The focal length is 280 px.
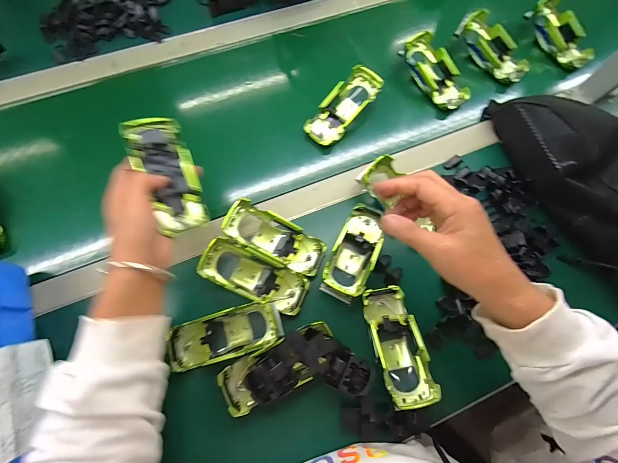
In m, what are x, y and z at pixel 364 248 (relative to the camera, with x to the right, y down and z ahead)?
(0.074, 0.023, 0.378)

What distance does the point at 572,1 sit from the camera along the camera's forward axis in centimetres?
128.2

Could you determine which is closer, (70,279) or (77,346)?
(77,346)

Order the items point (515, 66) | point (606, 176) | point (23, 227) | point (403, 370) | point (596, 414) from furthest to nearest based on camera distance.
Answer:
point (515, 66), point (23, 227), point (606, 176), point (403, 370), point (596, 414)

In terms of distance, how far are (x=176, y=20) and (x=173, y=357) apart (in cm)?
56.0

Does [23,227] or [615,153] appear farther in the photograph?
[23,227]

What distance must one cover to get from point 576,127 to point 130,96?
72.2cm

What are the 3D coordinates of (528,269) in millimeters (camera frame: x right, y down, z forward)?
(289, 50, 374)

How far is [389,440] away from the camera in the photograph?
0.317 meters

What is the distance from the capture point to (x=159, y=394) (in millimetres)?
295

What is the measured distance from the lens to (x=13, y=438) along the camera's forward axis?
26.3 centimetres

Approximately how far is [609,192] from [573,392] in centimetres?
29.4

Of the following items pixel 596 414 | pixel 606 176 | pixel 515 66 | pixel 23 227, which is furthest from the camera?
pixel 515 66

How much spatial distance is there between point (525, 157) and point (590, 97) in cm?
20.3

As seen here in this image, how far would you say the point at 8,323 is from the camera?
29.8 centimetres

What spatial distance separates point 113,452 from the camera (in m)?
0.237

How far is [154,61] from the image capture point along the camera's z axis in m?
0.494

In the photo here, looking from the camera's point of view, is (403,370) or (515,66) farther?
(515,66)

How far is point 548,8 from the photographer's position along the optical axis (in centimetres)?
52.3

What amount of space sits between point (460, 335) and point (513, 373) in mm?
94

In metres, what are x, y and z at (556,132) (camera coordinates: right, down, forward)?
(0.337, -0.135, 0.388)

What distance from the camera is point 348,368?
304mm
